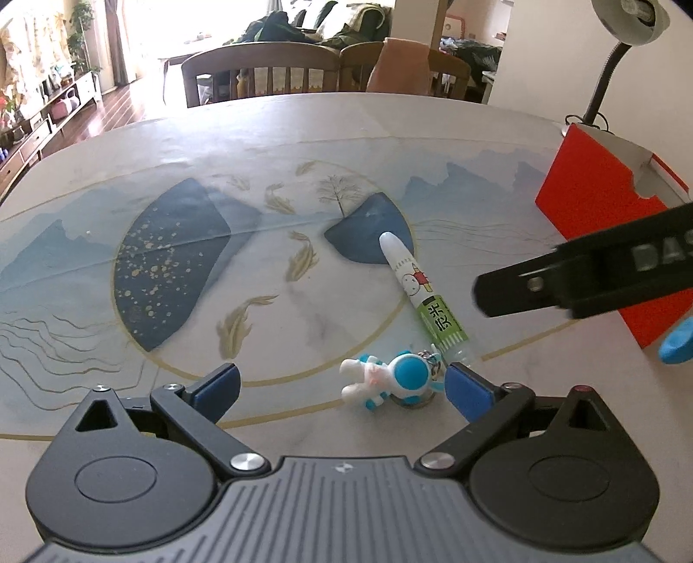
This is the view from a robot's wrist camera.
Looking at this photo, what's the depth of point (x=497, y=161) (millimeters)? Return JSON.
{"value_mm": 365}
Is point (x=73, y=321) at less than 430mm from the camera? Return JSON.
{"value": true}
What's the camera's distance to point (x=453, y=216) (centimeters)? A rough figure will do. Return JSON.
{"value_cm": 28}
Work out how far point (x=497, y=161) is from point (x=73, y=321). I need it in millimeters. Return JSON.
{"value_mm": 480}
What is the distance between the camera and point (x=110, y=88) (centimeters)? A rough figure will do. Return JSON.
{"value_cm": 274}
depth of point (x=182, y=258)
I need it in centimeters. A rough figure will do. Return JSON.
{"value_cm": 22}
